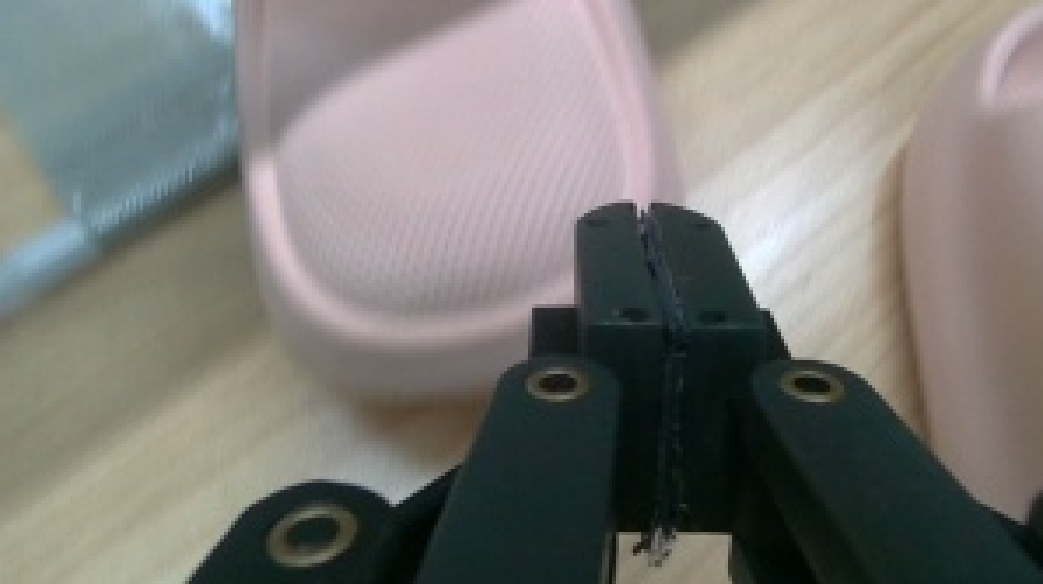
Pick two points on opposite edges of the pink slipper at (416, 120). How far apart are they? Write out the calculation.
Physical size ≈ 8.4 cm
Edge pixels: (244, 135), (652, 100)
Size in the image = sqrt((652 - 244)^2 + (135 - 100)^2) = 409 px
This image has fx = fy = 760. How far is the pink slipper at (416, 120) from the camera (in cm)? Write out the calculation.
Distance = focal length * physical size / size in the image = 760 * 8.4 / 409 = 15.6 cm
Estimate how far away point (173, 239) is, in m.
0.186
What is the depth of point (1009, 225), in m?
0.146
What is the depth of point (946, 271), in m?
0.161
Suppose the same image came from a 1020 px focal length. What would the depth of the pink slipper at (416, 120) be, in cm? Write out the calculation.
Distance = focal length * physical size / size in the image = 1020 * 8.4 / 409 = 20.9 cm
